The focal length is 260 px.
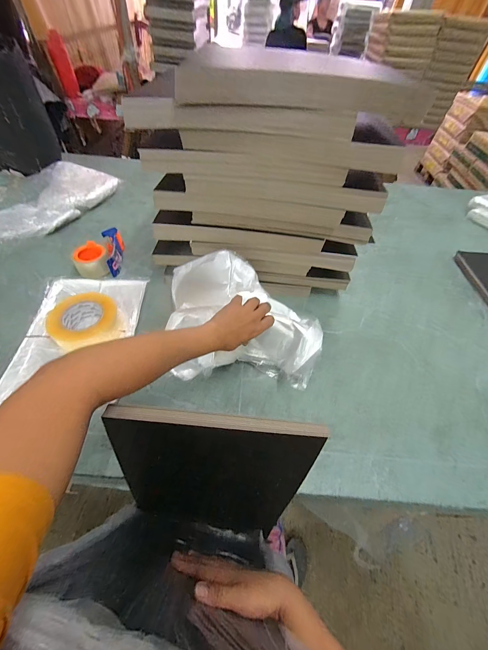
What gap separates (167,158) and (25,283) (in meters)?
0.51

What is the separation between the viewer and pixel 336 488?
1.412 ft

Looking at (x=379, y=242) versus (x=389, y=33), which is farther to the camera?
(x=389, y=33)

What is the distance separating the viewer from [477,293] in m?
0.74

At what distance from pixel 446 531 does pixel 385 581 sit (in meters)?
0.33

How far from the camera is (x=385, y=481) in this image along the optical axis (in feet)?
1.44

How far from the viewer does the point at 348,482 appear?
1.436 ft

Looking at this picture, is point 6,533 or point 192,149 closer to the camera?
point 6,533

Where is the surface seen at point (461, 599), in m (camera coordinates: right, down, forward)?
(0.835, 1.053, 1.006)

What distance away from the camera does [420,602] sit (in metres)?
1.00

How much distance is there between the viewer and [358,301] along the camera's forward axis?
69.4 centimetres

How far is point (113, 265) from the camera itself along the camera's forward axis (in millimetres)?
695

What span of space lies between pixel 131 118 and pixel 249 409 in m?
0.57

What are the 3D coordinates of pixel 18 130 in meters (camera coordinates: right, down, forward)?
(-0.850, -0.735, 0.991)

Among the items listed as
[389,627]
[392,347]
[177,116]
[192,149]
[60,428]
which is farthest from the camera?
[389,627]

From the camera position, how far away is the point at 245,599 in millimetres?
307

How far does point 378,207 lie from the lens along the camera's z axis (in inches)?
19.05

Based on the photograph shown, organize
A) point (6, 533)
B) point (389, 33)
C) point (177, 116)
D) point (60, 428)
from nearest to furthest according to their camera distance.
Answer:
point (6, 533) → point (60, 428) → point (177, 116) → point (389, 33)

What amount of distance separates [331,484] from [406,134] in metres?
2.33

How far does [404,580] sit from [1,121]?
234.4 cm

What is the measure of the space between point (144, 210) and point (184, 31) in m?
1.61

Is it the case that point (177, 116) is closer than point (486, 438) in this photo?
Yes

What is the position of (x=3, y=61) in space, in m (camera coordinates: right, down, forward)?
(-0.800, -0.875, 0.872)
